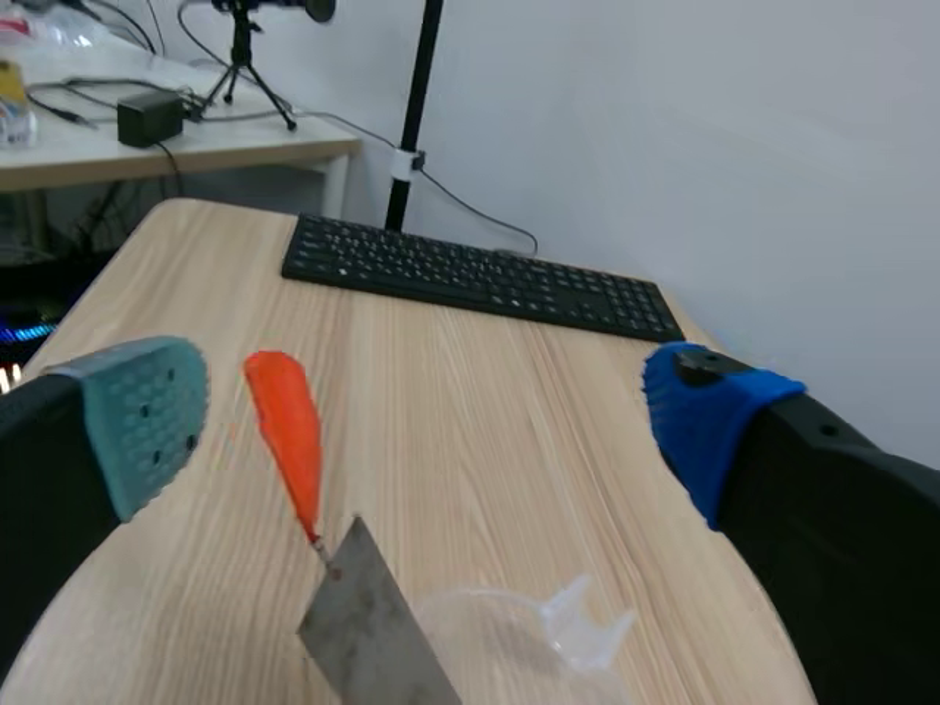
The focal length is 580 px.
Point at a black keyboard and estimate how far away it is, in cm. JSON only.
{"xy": [470, 279], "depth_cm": 59.2}
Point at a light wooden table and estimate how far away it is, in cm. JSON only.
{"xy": [485, 439], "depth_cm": 41.5}
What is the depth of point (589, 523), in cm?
37.3
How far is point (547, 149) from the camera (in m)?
0.779
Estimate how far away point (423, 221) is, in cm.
93.3
